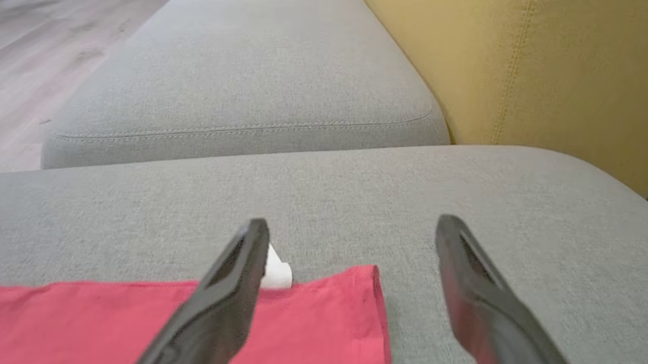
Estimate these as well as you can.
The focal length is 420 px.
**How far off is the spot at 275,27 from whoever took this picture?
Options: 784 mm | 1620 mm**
784 mm

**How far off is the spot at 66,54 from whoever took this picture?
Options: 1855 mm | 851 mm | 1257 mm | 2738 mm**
1855 mm

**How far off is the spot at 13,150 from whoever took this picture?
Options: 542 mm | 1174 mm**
1174 mm

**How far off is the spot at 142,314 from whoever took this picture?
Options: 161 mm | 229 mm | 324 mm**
229 mm

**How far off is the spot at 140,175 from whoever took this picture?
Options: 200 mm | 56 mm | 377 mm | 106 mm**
377 mm

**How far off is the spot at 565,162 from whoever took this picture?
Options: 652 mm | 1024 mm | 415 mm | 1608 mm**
415 mm

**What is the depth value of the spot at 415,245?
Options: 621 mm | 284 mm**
284 mm

